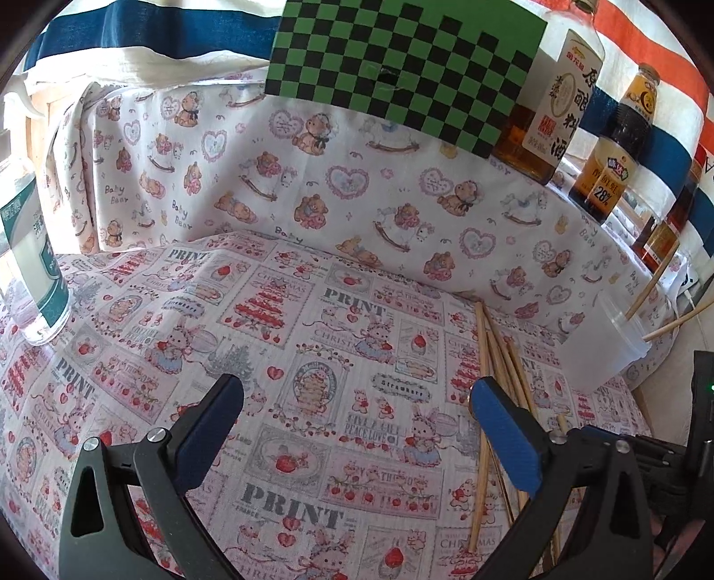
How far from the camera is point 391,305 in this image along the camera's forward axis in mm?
244

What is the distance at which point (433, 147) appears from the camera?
18.6 cm

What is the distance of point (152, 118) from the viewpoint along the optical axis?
17.8 centimetres

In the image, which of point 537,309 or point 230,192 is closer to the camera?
point 230,192

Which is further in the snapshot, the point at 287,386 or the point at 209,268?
the point at 209,268

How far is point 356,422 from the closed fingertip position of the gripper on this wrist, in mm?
50

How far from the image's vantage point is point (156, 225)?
10.58 inches

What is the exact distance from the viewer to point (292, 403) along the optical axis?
0.155 m

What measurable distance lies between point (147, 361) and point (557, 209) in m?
0.352

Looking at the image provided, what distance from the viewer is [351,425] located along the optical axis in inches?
6.13

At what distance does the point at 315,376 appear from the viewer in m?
0.174

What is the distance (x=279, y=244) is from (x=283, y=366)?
13.7cm

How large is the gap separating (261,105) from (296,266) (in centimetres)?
14.9

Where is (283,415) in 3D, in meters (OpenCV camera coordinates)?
(-0.043, 0.070, 0.148)

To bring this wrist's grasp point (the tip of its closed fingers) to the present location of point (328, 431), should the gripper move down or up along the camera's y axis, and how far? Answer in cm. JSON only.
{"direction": "down", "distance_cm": 4.4}

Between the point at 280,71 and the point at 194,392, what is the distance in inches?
8.77

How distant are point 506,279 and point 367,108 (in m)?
0.211

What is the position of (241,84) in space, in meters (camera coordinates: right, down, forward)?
(-0.099, -0.184, 0.168)

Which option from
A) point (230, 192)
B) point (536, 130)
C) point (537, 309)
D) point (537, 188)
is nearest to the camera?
point (536, 130)

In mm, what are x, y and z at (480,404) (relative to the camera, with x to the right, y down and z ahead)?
(52, 44, 99)

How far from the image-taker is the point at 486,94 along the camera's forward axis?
0.431ft

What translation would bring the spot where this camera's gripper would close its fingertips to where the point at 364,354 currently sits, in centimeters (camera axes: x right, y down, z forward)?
(0.7, 0.7, 6.7)

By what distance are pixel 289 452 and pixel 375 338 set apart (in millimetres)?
109

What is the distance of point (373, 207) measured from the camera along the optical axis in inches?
9.15

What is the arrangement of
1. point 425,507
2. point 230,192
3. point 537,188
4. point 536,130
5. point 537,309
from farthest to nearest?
1. point 537,309
2. point 230,192
3. point 537,188
4. point 536,130
5. point 425,507

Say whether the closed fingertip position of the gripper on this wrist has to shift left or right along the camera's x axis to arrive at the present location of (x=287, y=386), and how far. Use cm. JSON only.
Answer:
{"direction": "left", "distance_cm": 4.3}
